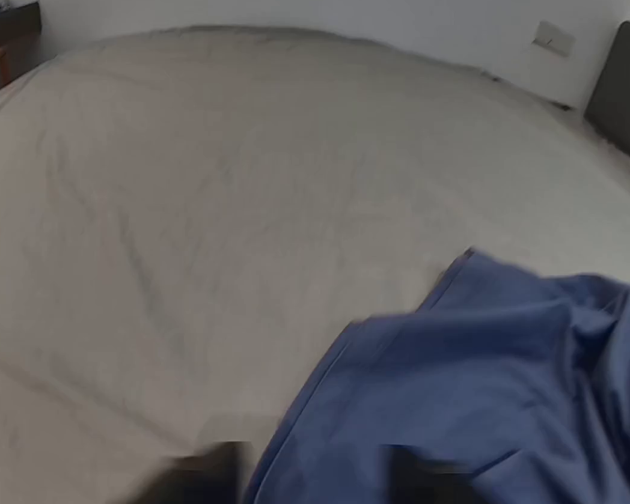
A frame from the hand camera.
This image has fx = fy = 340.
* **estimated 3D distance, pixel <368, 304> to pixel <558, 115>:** 1.15 m
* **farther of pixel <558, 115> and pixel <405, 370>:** Pixel <558, 115>
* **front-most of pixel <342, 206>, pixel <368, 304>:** Pixel <368, 304>
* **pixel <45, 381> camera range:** 0.15 m
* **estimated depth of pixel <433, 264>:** 0.27 m
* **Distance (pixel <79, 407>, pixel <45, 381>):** 0.03 m
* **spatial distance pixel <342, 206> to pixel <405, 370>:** 0.17 m
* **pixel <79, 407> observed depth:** 0.15 m
